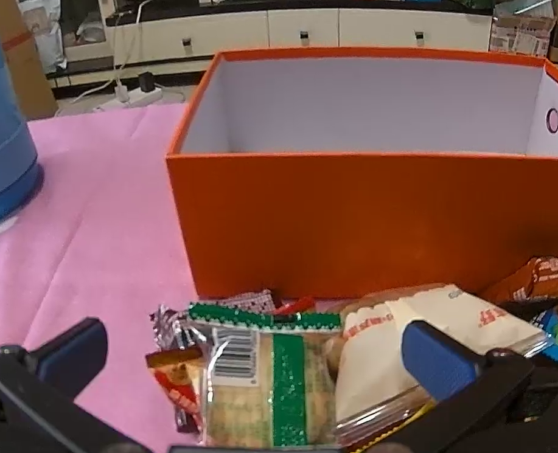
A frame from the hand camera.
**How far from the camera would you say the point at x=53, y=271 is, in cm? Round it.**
Somewhere near 31 cm.

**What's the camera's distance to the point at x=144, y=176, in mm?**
400 mm from the camera.

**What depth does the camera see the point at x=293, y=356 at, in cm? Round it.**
About 18 cm from the camera.

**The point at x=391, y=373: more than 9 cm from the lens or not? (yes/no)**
Yes

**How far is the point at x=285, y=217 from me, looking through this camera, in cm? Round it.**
The depth is 24 cm.

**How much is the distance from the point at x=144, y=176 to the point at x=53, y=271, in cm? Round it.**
~13 cm

